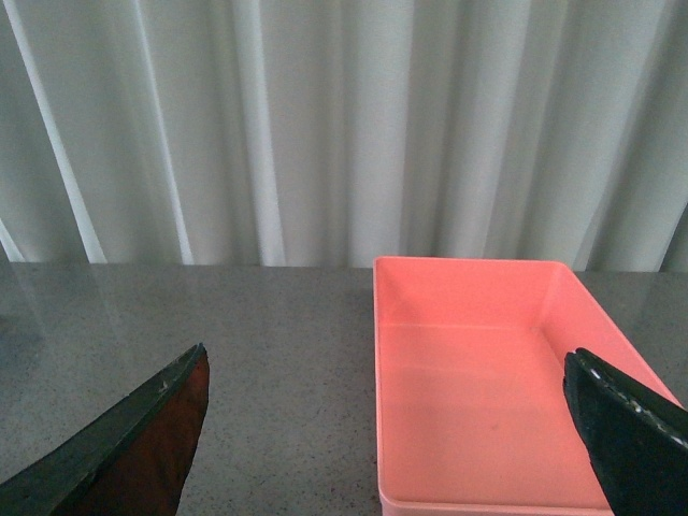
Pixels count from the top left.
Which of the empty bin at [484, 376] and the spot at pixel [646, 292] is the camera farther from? The spot at pixel [646, 292] is the farther one.
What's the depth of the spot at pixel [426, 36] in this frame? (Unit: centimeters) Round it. It's roughly 57 centimeters from the lens.
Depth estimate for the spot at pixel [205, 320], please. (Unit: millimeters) Somewhere near 611 millimeters.
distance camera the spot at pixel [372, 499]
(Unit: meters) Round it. I'd estimate 0.38 meters.
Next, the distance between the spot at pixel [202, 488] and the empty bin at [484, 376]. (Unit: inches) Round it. Somewhere around 13 inches.
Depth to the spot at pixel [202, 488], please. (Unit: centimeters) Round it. It's roughly 39 centimeters from the lens.
